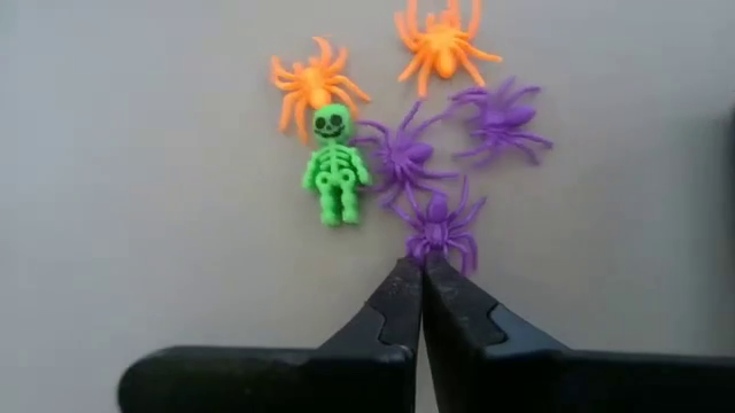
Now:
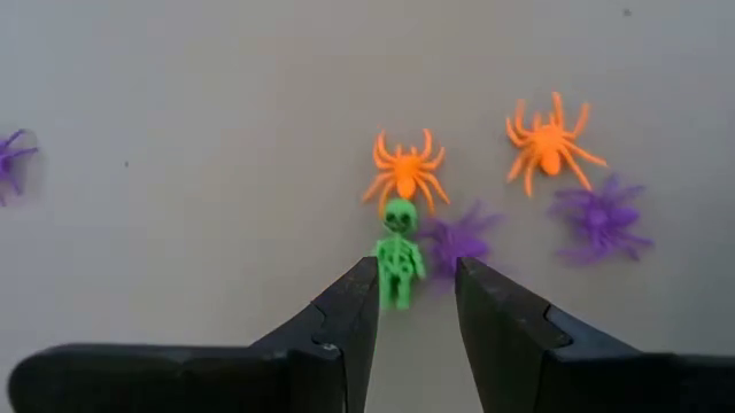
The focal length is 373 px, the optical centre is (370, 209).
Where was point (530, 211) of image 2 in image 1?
[426, 115]
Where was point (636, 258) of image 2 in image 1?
[535, 158]
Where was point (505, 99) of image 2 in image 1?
[399, 2]
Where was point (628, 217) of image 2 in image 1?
[524, 116]
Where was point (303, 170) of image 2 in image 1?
[190, 84]
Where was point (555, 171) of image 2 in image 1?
[450, 73]
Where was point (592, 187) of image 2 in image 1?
[487, 87]
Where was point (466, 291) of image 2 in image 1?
on the gripper
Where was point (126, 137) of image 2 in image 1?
out of view
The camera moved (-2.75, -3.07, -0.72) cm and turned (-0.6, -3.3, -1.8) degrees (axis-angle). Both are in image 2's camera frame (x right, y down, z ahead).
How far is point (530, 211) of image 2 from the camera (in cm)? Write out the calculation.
In image 1: (426, 115)
Lens distortion: small
Without the rotation = (426, 115) rotated by (0.6, 3.3, 1.8) degrees = (451, 112)
Shift in y = 112 − 211 = -99 px
Pixels from centre = 112 − 209 = -97 px
Depth = (focal length × move down − pixels from centre × move ahead) ÷ shift = (373 × (-3.07) − (-97) × (-0.72)) ÷ (-99) = (-1145.11 − 69.84) ÷ (-99) = -1214.95 ÷ (-99) = 12.3 cm
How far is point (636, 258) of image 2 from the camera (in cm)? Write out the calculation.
In image 1: (535, 158)
Lens distortion: small
Without the rotation = (535, 158) rotated by (0.6, 3.3, 1.8) degrees = (563, 158)
Shift in y = 158 − 258 = -100 px
Pixels from centre = 158 − 209 = -51 px
Depth = (focal length × move down − pixels from centre × move ahead) ÷ shift = (373 × (-3.07) − (-51) × (-0.72)) ÷ (-100) = (-1145.11 − 36.72) ÷ (-100) = -1181.83 ÷ (-100) = 11.8 cm
